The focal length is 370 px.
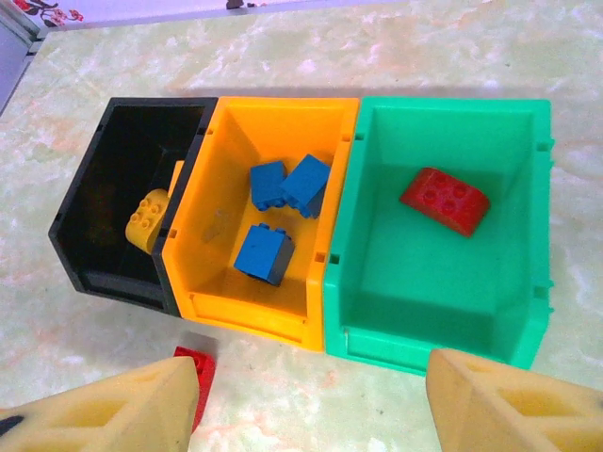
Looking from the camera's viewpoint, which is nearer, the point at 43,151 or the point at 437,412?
the point at 437,412

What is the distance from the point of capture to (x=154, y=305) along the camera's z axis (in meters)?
0.31

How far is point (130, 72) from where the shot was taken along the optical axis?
0.48 meters

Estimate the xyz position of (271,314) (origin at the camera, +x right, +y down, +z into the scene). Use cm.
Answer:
(-2.3, 6.3, 26.2)

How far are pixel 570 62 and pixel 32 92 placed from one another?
662 mm

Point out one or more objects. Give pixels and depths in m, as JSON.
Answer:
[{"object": "containers", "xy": [247, 318], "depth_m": 0.272}]

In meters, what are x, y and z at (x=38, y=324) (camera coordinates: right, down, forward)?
(-0.274, 0.101, 0.374)

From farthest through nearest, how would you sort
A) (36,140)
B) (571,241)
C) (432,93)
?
(36,140) > (432,93) > (571,241)

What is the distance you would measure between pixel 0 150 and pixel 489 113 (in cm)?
59.8

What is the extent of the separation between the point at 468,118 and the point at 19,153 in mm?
546

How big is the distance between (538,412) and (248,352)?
0.26 meters

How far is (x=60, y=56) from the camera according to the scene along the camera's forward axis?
0.54 meters

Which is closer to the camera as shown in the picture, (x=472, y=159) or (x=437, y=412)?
(x=437, y=412)

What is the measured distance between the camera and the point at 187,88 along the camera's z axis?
0.44m

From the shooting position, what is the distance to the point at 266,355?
298mm

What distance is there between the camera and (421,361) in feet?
0.77

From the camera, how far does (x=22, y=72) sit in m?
0.59

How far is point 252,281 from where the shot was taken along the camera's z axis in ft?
1.05
